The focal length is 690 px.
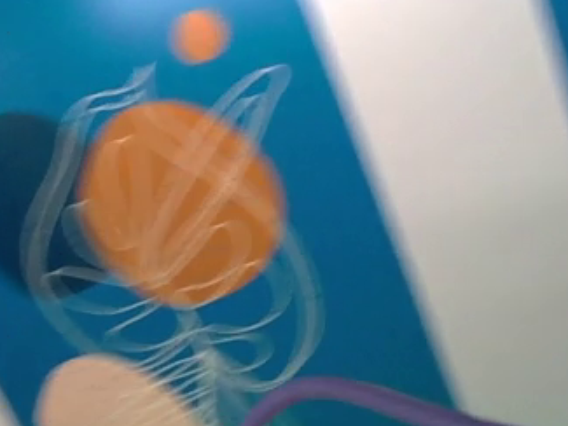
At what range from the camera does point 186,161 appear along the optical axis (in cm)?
49.0

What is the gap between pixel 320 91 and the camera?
1.468ft

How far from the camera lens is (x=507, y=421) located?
497 millimetres

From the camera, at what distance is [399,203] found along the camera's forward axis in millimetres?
461

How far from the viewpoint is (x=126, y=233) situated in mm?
525

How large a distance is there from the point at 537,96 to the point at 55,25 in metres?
0.324

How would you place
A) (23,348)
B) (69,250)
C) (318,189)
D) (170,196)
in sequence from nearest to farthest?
(318,189)
(170,196)
(69,250)
(23,348)

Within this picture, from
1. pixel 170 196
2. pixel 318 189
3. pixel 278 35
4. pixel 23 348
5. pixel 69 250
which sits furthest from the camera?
pixel 23 348

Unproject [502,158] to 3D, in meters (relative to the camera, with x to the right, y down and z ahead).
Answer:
(0.133, -0.034, 0.434)

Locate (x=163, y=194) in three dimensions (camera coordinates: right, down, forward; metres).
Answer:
(-0.090, -0.013, 0.505)

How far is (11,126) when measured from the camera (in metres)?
0.518

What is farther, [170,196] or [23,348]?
[23,348]

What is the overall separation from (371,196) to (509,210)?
0.086 metres

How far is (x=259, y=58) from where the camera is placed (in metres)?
0.450

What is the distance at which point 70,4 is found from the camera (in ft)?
1.540

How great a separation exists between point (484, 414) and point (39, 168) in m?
0.381

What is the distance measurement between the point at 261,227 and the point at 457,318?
0.149 meters

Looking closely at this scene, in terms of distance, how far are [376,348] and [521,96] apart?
201 mm

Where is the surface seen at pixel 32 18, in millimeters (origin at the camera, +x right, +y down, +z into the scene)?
(-180, -140, 481)

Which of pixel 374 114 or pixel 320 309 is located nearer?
pixel 374 114

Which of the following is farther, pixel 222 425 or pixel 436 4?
pixel 222 425

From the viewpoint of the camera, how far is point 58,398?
0.610m

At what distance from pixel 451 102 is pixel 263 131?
123 mm
